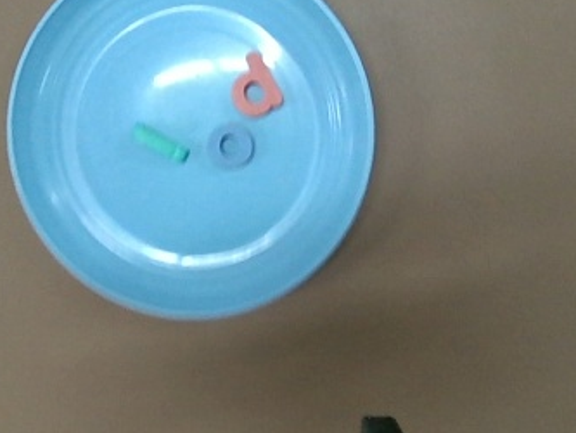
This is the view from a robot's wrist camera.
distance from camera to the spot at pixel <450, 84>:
14.3in
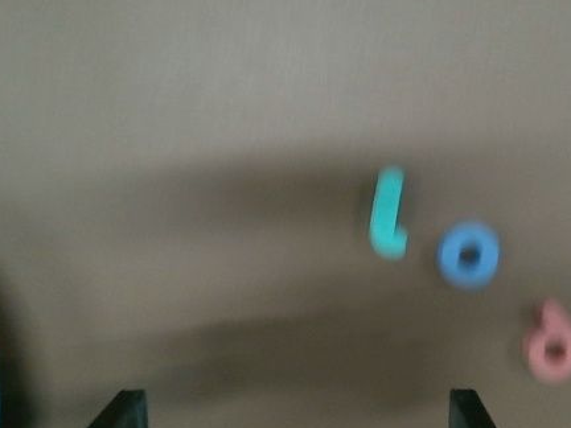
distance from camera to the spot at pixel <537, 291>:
8.7in
